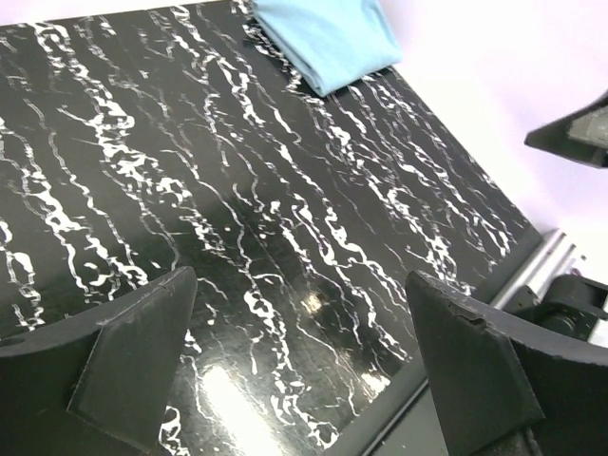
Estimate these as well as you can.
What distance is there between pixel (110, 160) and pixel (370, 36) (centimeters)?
My estimate is 56.3 centimeters.
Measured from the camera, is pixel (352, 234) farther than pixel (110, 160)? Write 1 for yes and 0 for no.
1
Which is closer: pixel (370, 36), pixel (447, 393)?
Pixel (447, 393) sits closer.
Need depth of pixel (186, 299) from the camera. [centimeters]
Its depth is about 14.0 centimeters.
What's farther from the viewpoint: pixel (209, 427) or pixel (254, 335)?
Pixel (254, 335) is more distant.
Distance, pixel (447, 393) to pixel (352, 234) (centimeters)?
Around 46.2 centimeters.
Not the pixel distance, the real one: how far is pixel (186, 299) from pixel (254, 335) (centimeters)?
The distance is about 32.5 centimeters.
